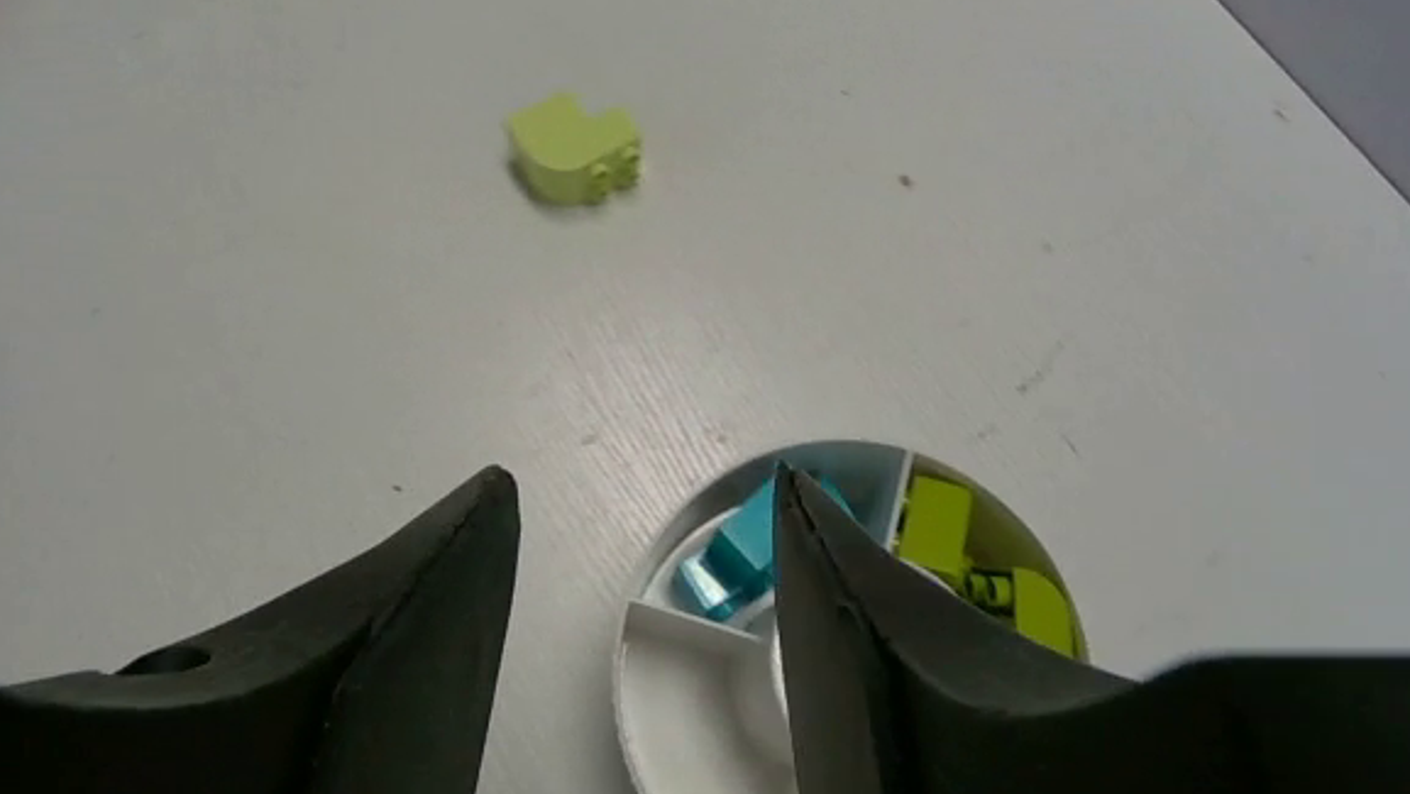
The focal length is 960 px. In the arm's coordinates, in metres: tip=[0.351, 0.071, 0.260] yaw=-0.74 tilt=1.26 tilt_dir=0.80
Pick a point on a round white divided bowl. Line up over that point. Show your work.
Round white divided bowl: pixel (697, 682)
Spot straight below the gripper: (613, 627)
Offset right in the image ≈ 0.033 m
Offset up in the image ≈ -0.011 m
Image right, in the arm's axes = (cos(yaw), sin(yaw)) = (cos(-0.74), sin(-0.74)) = (0.738, -0.674)
Image up, in the arm's axes = (-sin(yaw), cos(yaw)) = (0.674, 0.738)
Move = offset right * image right + offset up * image up = 0.033 * (0.738, -0.674) + (-0.011) * (0.674, 0.738) = (0.017, -0.030) m
Target = tip + move = (0.351, 0.071) + (0.017, -0.030) = (0.368, 0.041) m
Length of the move = sqrt(0.017^2 + (-0.030)^2) = 0.034 m
Lined up before moving (within 0.02 m)? 0.034 >= 0.02, so no
